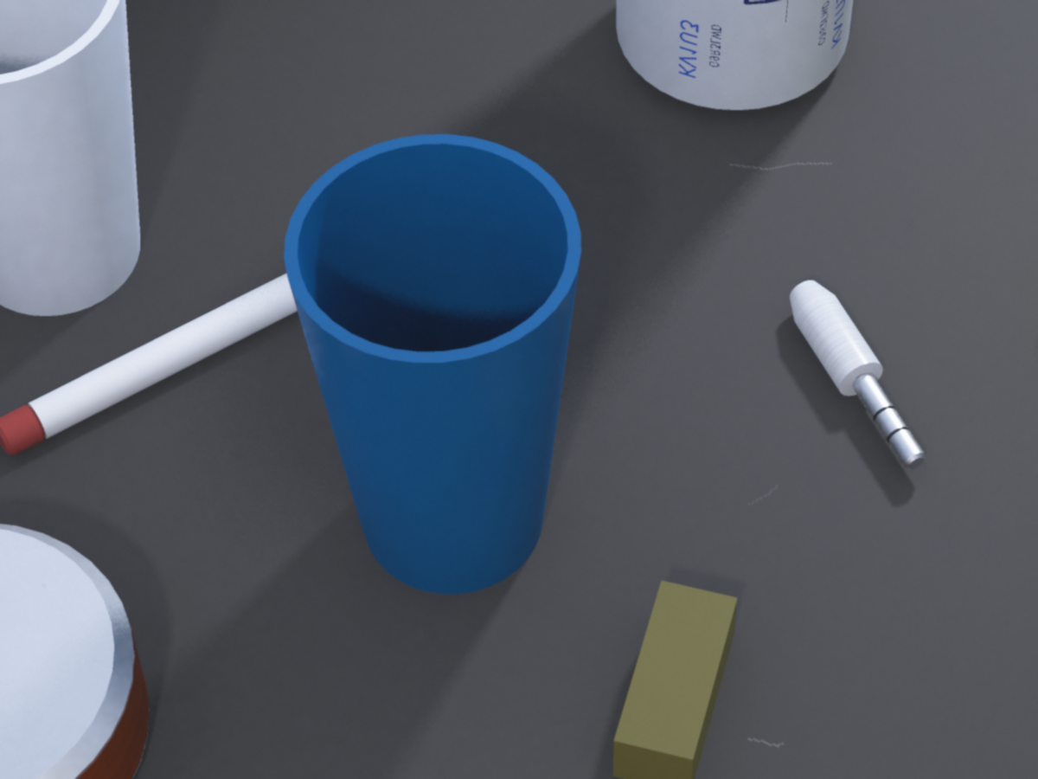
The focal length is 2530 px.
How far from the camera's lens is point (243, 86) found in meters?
0.750

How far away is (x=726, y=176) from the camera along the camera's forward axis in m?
0.726

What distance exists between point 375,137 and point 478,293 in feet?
0.426

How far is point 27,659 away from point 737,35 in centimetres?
26.6

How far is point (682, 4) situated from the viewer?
705 millimetres

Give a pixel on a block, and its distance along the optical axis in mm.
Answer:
(675, 684), 606 mm

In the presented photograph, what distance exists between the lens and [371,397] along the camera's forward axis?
568 mm

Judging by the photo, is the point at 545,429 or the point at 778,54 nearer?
the point at 545,429

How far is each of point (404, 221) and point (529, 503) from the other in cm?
7.7

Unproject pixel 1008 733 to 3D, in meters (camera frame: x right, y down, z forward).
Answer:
(0.119, 0.084, 0.616)

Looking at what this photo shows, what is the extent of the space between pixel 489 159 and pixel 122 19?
0.112 m

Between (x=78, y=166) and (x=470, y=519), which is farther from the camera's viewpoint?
(x=78, y=166)

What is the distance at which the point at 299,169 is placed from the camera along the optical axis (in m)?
0.730

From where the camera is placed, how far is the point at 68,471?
26.32 inches

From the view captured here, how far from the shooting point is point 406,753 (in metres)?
0.616

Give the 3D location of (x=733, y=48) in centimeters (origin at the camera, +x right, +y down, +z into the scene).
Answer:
(6.0, -9.6, 71.2)

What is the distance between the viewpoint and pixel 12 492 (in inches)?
26.18

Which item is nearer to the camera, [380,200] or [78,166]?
[380,200]

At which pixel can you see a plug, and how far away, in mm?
(850,363), 669 mm
